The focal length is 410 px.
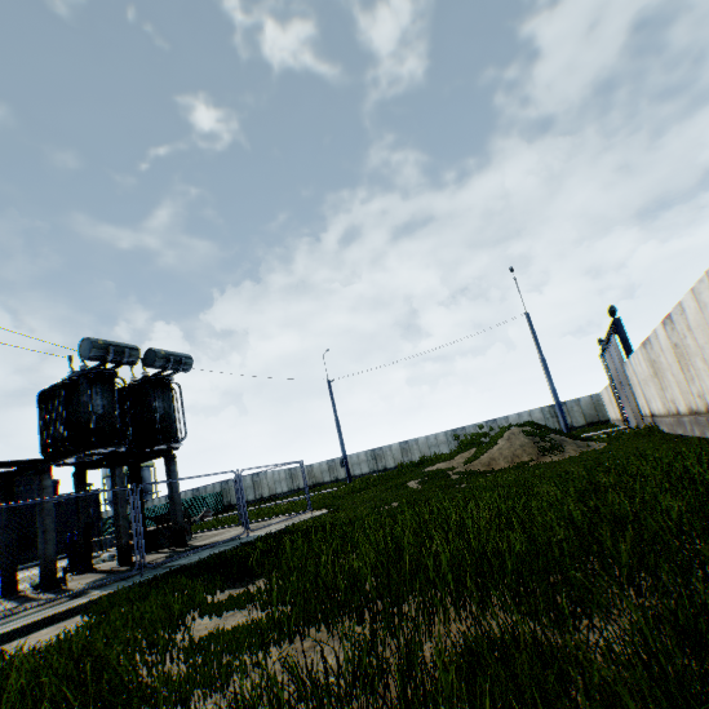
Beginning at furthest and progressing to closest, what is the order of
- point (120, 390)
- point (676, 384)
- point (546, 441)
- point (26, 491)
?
point (26, 491), point (546, 441), point (120, 390), point (676, 384)

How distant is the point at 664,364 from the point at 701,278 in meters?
6.41

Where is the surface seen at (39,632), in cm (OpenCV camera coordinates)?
(-556, 491, 701)

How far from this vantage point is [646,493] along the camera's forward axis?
19.1ft

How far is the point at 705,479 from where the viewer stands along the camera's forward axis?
517cm

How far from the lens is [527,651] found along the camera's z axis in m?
2.37

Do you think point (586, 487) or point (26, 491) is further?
point (26, 491)

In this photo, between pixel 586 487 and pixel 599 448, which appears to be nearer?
pixel 586 487

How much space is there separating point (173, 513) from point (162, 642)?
1229cm

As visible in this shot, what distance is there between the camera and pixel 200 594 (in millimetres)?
6151

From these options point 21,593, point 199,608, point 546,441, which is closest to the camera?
point 199,608

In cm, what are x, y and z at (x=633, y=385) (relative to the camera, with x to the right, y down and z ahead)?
(1431, 168, 2131)

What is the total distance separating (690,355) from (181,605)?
1320cm

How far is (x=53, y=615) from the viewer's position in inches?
295

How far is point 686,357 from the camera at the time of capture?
11.5 m

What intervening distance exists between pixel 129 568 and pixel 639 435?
782 inches

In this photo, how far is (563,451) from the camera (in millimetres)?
17265

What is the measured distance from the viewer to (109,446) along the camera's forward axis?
1373 cm

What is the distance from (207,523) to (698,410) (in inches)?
902

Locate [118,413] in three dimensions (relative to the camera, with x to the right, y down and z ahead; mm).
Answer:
(-8445, 2173, 14584)

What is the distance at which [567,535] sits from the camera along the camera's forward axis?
474 centimetres

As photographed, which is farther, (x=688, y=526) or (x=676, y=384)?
(x=676, y=384)

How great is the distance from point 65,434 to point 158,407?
3.30 meters
